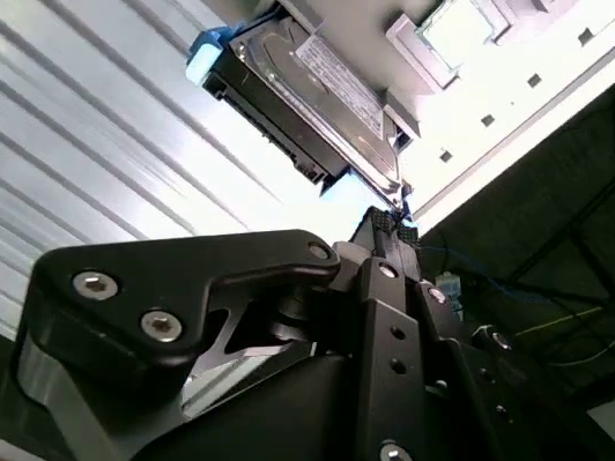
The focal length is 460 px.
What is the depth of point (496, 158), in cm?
34.9
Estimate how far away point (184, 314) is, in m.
0.075
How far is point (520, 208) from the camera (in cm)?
123.9
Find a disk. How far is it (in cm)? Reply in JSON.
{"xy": [291, 102], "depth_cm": 18.5}
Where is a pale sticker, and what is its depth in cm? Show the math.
Location: (346, 84)
Opposite edges: (303, 43), (381, 120)
Size in pixels = √((381 - 303)² + (120 - 43)²) = 110 px
Real size ≈ 6.0 cm
Depth = focal length · real size / size in pixels = 460 · 6.0 / 110 = 25.1 cm
